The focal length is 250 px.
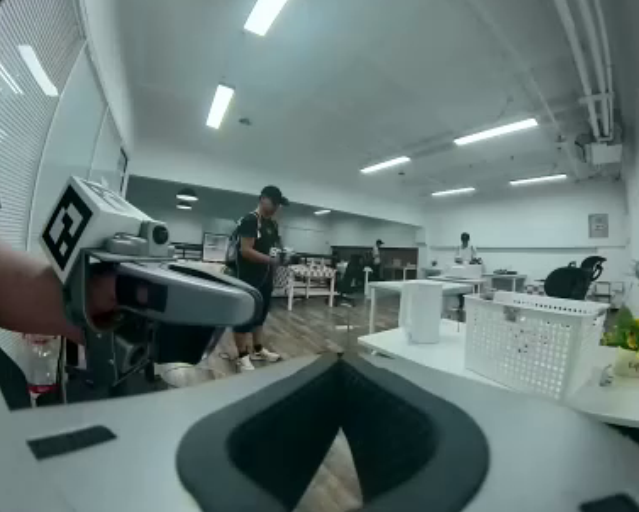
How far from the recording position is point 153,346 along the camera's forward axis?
20.3cm

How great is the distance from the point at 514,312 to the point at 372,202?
600.0cm

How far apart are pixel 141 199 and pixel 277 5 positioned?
5.41 metres

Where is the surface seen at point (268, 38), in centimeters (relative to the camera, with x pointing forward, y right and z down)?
(255.1, -69.9, -271.7)

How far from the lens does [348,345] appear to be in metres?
3.08

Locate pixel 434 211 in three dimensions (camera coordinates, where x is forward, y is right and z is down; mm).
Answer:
(6465, 3136, -1189)

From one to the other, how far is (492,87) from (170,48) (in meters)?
4.69

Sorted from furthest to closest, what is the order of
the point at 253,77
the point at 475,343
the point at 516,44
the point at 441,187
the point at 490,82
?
the point at 441,187 → the point at 253,77 → the point at 490,82 → the point at 516,44 → the point at 475,343

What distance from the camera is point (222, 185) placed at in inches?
194.52

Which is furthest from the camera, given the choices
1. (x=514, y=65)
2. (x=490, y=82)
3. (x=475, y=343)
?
(x=490, y=82)

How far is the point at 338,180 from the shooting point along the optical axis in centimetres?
600.6

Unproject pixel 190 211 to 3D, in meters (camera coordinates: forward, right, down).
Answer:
(5.817, -3.122, -1.031)

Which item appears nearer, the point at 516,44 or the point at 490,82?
the point at 516,44

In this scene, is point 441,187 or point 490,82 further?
point 441,187

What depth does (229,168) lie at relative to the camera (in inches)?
196.50

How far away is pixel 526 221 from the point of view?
519.3cm

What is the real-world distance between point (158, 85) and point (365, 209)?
510.2 centimetres

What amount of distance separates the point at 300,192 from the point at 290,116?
5.831 feet

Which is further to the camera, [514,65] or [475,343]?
[514,65]

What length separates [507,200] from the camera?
215.71 inches

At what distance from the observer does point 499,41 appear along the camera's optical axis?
195.8cm

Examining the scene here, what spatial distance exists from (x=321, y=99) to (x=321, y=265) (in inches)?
122.53

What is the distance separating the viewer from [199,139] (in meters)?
4.59
